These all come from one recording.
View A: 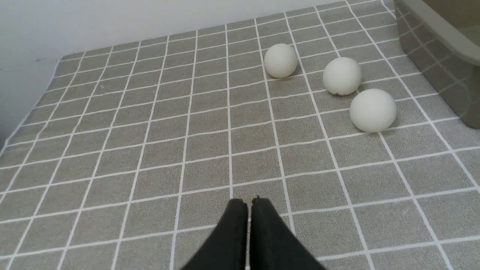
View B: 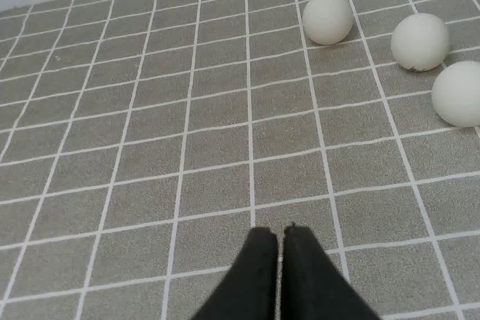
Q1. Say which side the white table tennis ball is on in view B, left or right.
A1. Right.

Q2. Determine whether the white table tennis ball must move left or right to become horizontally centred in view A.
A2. Left.

